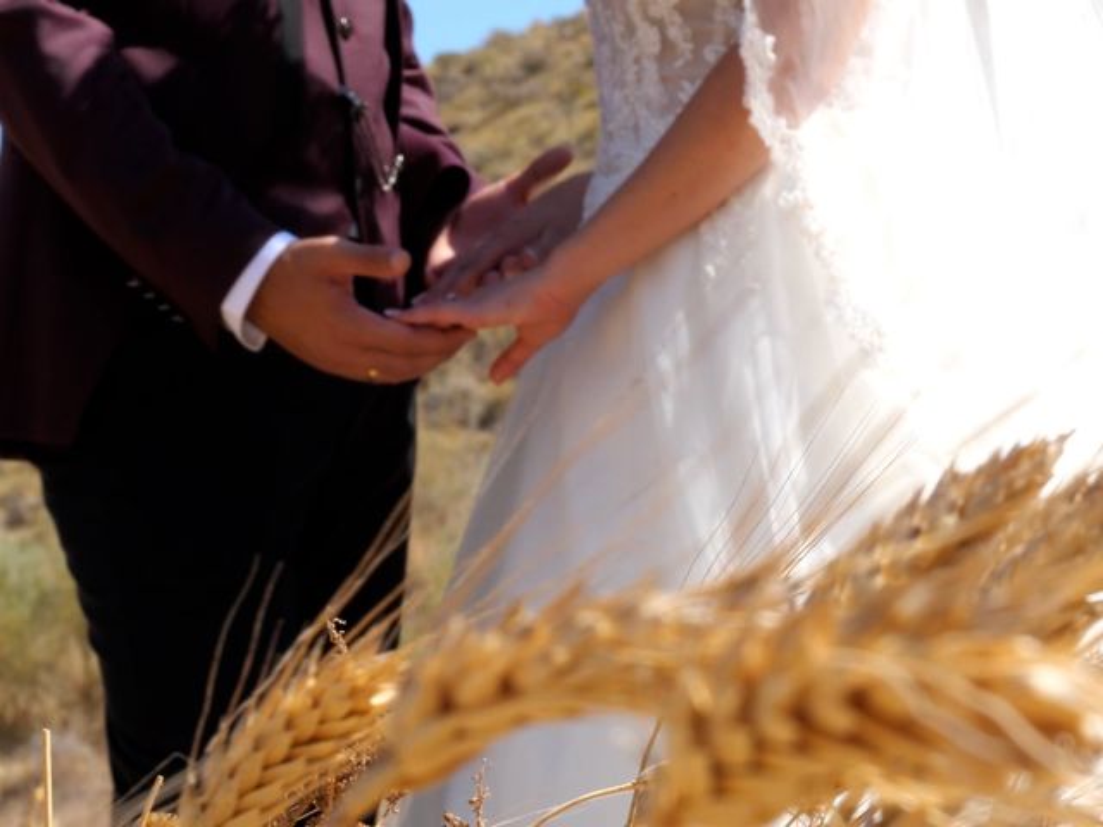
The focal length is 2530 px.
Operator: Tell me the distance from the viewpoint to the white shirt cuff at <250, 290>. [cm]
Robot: 236.0
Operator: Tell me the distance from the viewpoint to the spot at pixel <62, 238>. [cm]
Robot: 250.3
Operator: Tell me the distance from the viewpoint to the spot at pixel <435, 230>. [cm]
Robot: 277.4
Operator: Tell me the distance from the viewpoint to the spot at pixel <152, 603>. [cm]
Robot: 257.1
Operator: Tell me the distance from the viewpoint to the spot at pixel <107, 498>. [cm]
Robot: 255.2
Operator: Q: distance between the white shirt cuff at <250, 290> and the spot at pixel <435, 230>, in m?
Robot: 0.450
